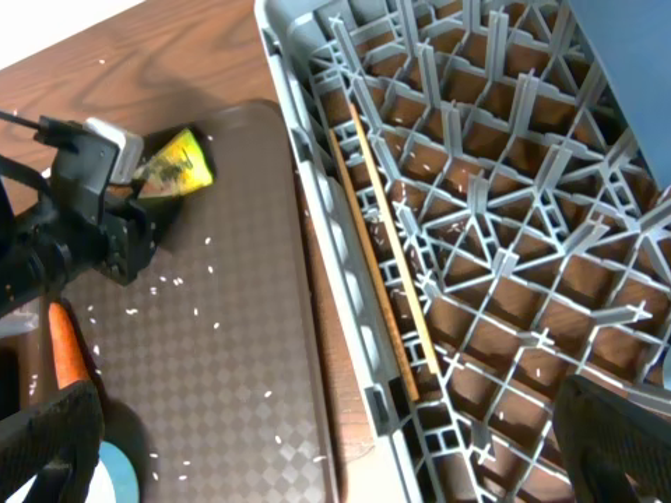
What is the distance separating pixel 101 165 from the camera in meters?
0.337

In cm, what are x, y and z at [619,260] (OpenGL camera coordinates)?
(20.8, -0.7, -33.5)

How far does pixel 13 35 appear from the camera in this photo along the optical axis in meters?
0.545

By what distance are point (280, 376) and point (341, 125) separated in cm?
23.1

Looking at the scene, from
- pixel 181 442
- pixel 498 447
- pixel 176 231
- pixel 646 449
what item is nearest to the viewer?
pixel 646 449

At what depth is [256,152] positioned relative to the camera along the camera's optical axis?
448 millimetres

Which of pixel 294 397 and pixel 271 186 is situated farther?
pixel 271 186

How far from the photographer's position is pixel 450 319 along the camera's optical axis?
0.364 meters

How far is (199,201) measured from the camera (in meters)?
0.456

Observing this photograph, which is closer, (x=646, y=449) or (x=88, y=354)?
(x=646, y=449)

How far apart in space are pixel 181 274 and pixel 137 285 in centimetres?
5.2

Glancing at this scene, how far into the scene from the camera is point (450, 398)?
0.352 m

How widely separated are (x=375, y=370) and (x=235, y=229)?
0.213m

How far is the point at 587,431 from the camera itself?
84 millimetres

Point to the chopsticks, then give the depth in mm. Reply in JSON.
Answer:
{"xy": [401, 260], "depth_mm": 370}

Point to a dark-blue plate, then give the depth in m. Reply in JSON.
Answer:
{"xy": [650, 70], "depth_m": 0.196}

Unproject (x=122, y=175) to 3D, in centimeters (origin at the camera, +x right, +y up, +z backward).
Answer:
(-17.2, 6.2, -36.0)

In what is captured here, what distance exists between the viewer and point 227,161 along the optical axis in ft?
1.495

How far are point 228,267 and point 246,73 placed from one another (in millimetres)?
208
